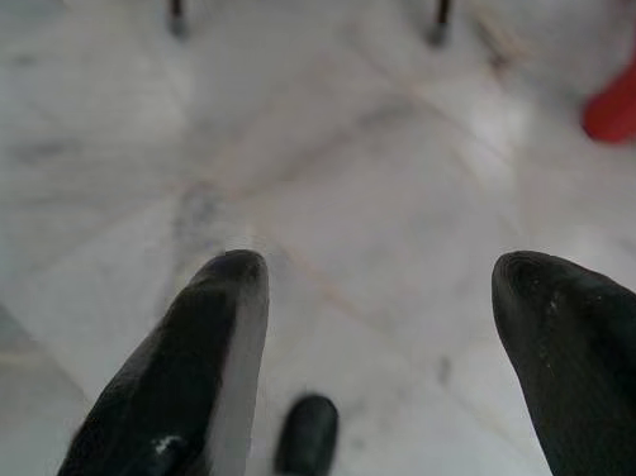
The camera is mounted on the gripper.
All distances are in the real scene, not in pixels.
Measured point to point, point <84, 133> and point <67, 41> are 17 centimetres apart.
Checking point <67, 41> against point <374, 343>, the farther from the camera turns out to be point <67, 41>.
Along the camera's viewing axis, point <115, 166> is 82 centimetres out.
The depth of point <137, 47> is 86 centimetres.
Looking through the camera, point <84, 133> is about 83 centimetres away.
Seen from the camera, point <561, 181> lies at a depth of 85 centimetres.
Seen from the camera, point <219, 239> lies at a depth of 77 centimetres.
